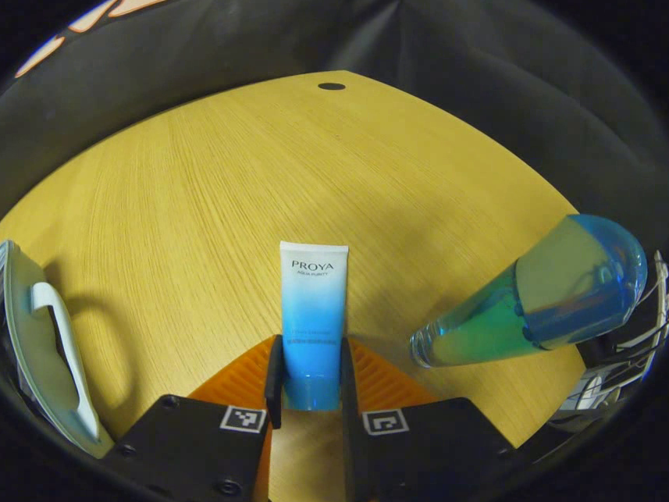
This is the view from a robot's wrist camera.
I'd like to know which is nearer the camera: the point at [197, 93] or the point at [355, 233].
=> the point at [355, 233]
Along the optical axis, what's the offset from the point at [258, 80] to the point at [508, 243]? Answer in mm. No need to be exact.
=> -198 mm
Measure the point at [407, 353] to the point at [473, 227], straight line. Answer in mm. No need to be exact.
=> 139 mm
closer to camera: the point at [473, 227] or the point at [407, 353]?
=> the point at [407, 353]
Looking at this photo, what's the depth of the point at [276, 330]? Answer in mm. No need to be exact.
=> 143 mm
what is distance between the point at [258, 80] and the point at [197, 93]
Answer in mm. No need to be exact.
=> 137 mm
